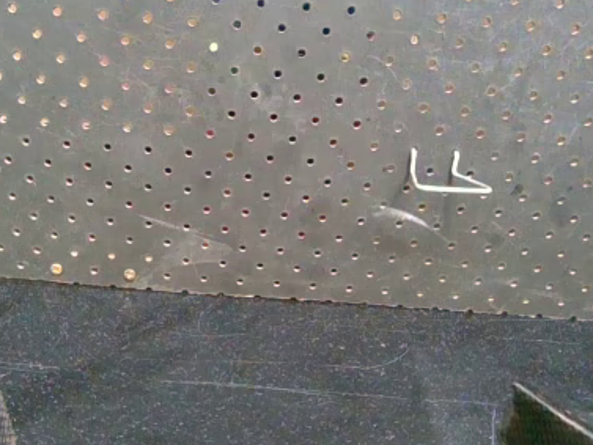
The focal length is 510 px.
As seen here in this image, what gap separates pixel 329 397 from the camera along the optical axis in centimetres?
29.5

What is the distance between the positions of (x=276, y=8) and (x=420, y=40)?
0.085m

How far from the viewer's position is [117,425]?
257mm

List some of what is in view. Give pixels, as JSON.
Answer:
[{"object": "wire hook", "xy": [447, 180]}]

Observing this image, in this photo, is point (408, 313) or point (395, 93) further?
point (408, 313)

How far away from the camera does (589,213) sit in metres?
0.358

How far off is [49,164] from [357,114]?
197 millimetres

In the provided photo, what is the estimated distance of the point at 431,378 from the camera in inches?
12.58

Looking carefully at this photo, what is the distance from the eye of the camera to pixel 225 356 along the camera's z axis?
31.1 cm

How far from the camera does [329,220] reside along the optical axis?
0.346 metres

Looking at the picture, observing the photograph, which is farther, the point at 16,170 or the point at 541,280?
the point at 541,280

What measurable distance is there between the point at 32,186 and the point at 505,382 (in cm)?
32.4

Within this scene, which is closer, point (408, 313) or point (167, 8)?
point (167, 8)

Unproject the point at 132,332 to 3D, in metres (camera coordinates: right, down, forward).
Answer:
(-0.105, 0.071, 0.318)

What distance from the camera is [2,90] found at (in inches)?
11.47

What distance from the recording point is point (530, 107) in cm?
32.5

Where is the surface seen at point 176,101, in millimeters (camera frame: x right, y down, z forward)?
(-73, -73, 304)

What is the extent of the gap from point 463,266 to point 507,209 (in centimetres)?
4.8
